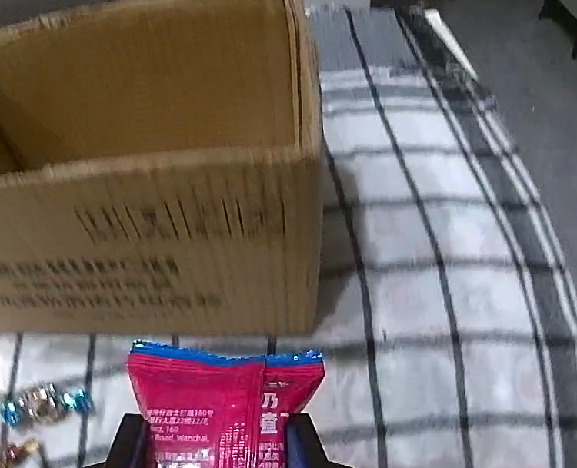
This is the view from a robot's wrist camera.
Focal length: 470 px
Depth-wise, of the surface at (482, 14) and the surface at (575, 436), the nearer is the surface at (575, 436).
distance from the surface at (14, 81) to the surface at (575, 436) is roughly 0.431 meters
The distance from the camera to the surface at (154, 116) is 0.312 meters.
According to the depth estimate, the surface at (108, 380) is 0.265 meters from the camera.
